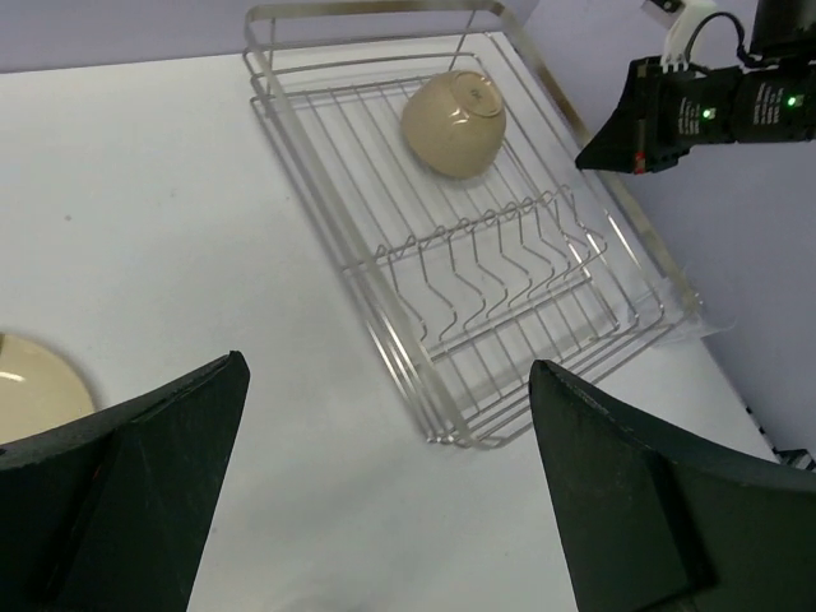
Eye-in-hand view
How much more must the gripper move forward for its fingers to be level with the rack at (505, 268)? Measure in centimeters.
Looks like 31.0 centimetres.
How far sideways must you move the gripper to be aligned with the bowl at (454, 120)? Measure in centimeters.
My estimate is 4.9 centimetres to the right.
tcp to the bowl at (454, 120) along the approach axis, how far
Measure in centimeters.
That'd be 38.4 centimetres.
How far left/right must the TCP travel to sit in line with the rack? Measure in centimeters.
11.2 centimetres to the right to line up with the rack.
